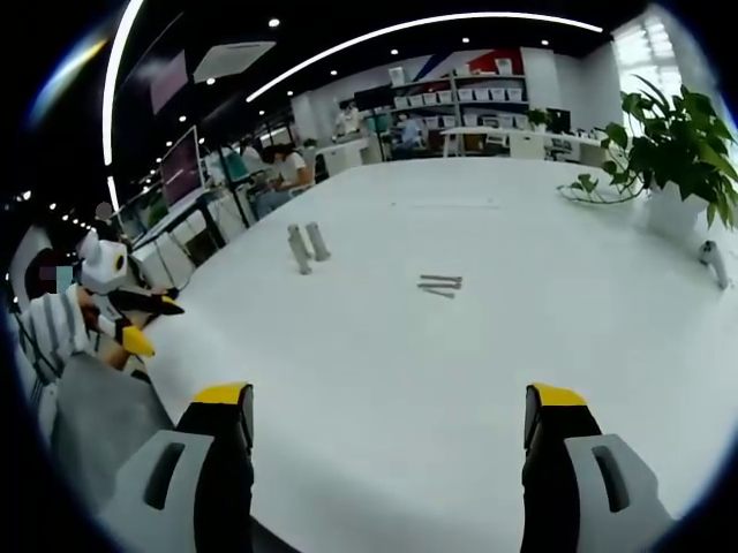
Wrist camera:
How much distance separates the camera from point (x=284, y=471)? 14.1 centimeters
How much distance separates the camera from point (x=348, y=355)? 23.4 centimeters
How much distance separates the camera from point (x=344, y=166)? 335.0 centimeters
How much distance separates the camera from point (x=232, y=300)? 36.7 centimeters
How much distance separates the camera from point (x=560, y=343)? 18.2 centimeters
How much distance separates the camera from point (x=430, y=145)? 448.8 centimeters
